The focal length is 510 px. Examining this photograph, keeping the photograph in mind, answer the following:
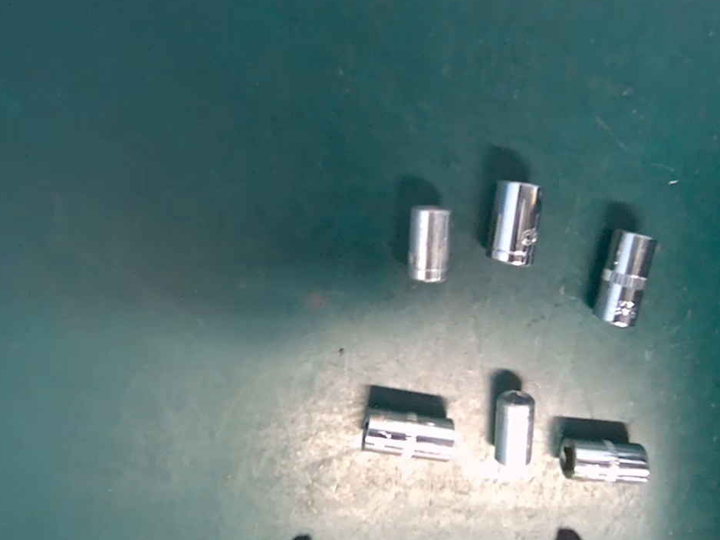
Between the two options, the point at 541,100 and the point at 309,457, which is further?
the point at 309,457

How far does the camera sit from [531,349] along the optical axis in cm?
15.2

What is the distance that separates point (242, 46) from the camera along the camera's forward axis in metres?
0.131

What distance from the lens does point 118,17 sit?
13.0 centimetres

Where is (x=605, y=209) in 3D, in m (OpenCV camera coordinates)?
(0.072, -0.016, 0.141)

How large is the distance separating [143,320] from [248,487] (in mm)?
55

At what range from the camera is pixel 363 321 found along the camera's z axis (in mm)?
149

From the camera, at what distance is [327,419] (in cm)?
15.7

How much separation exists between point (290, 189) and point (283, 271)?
0.021m

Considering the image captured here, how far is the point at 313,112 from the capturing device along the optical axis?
13.5cm

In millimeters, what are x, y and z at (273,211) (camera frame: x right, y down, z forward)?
(-22, -15, 141)

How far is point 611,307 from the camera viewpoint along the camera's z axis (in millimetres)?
140

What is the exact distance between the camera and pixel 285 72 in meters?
0.132

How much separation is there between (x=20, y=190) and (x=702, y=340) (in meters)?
0.196

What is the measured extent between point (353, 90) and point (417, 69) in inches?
0.69

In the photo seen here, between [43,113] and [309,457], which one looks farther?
[309,457]

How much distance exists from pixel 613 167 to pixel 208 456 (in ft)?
0.456

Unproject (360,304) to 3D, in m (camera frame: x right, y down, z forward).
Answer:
(0.001, 0.009, 0.148)

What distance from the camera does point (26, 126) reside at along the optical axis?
5.36 inches

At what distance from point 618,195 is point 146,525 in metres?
0.162
